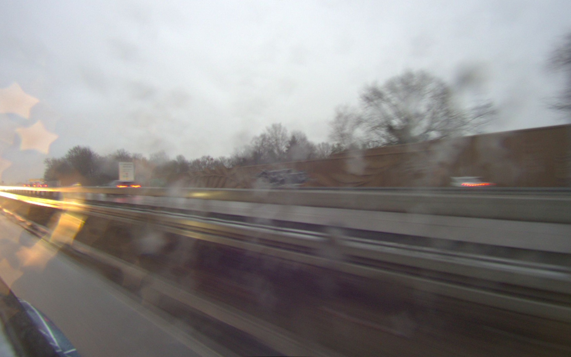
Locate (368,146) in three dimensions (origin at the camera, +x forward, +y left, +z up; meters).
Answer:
(39.75, -11.75, 4.02)

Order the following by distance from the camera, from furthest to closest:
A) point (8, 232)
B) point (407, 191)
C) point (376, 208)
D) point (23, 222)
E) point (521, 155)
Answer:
point (521, 155), point (407, 191), point (23, 222), point (8, 232), point (376, 208)

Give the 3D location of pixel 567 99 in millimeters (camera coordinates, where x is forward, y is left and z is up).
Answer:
(23865, -23072, 6082)

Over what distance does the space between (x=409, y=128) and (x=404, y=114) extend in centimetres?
424

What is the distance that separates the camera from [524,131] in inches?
914

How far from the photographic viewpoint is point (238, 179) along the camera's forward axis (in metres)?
36.3

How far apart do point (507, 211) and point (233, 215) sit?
10.3m

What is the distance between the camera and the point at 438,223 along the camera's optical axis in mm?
2654

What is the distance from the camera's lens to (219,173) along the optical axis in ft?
132

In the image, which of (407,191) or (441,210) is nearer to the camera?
(441,210)

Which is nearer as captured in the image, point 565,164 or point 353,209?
point 353,209

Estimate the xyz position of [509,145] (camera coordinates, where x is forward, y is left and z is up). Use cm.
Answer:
(2401, -1851, 256)

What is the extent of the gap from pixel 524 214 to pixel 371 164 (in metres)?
19.4

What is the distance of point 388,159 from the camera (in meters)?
20.0

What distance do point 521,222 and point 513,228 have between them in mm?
76

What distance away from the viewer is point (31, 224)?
36.8 feet

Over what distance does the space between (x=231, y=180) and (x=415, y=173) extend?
23877 millimetres

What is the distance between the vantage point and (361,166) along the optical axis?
21.9 metres

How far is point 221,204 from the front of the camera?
4.85m

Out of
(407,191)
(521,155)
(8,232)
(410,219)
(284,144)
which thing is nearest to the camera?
(410,219)

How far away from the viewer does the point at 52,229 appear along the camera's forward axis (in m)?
9.41

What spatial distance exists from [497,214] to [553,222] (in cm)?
34

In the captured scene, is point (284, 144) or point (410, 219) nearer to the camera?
point (410, 219)
